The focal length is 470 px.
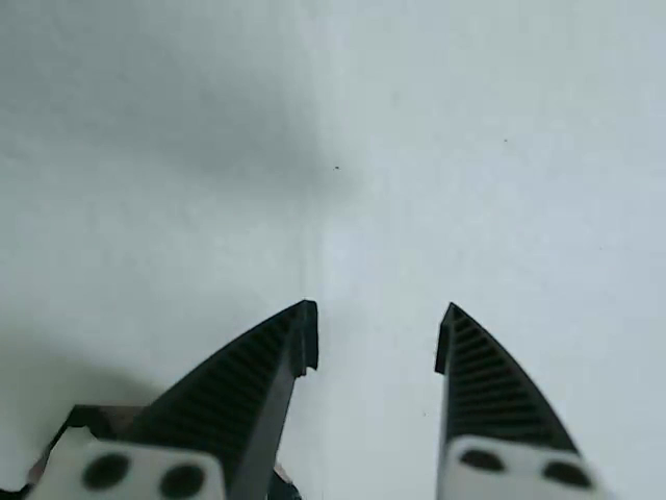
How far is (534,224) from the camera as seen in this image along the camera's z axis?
16.7 centimetres

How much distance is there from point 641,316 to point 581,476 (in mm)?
134

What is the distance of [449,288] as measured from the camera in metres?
0.179

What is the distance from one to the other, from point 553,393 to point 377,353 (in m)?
0.076

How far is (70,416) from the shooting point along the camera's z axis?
21.0 cm

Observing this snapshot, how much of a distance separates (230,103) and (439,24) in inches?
2.75

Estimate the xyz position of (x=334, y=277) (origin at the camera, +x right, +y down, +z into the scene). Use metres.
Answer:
(-0.004, 0.010, 0.178)

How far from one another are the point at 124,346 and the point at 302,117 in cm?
12.0

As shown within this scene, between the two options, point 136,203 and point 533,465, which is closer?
point 533,465

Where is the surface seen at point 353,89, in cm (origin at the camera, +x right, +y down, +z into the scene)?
(0.3, -5.2, 15.0)

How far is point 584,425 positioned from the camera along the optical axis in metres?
0.204

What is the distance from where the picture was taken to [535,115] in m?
0.152

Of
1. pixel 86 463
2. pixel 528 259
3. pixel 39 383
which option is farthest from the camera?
pixel 39 383

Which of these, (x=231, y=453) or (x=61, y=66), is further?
(x=61, y=66)

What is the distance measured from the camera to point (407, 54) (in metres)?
0.146

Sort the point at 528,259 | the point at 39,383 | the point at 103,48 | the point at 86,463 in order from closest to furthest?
the point at 86,463
the point at 103,48
the point at 528,259
the point at 39,383

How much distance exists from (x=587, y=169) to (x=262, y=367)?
126mm

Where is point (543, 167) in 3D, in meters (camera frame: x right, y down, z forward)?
(0.067, -0.028, 0.159)

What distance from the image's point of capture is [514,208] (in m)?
0.165

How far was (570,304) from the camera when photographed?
0.180 metres

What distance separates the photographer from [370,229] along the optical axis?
0.558 ft

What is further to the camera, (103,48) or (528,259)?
(528,259)

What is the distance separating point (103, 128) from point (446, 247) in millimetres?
126
